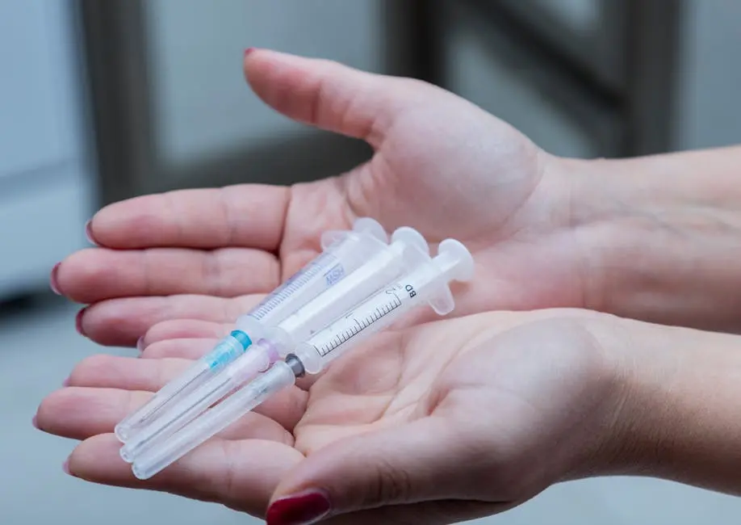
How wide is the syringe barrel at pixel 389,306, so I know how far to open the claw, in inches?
approx. 0.4 inches
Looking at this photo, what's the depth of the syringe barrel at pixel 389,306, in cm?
approx. 44.6 centimetres
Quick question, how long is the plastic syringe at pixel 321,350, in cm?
approx. 12.2 centimetres
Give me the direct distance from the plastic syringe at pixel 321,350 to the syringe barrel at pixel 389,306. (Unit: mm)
approx. 31 millimetres
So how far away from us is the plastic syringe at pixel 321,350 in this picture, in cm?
approx. 42.8 centimetres
